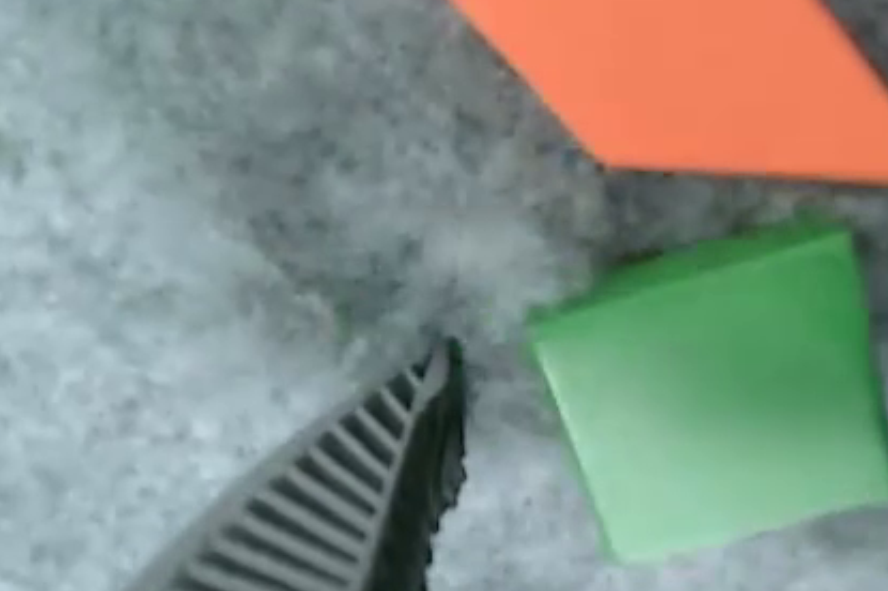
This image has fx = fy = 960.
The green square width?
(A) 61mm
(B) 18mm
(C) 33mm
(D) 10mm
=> (C)
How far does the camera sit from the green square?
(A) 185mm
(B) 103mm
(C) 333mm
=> (B)
